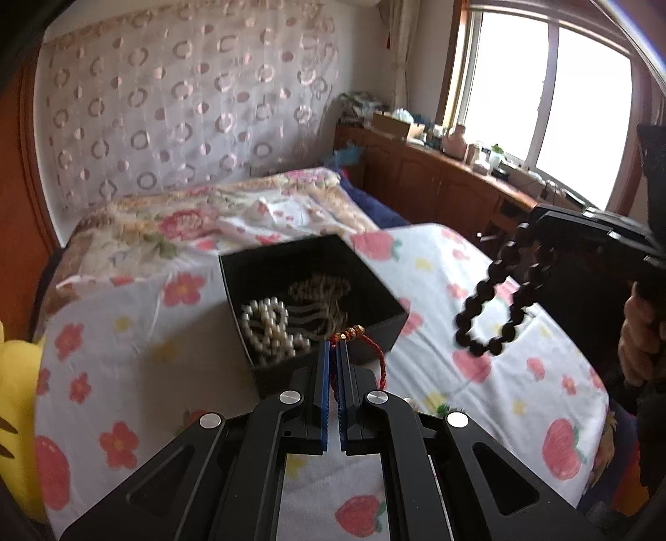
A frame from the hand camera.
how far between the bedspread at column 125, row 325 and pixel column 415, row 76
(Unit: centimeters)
Around 230.9 cm.

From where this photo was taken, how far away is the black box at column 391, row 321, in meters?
Around 0.185 m.

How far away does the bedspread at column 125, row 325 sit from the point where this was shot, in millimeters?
Around 201 mm.

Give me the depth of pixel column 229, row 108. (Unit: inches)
Around 54.5 in.

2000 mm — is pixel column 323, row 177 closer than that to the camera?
Yes.

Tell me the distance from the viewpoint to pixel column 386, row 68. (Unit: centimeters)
Around 154.8 cm.

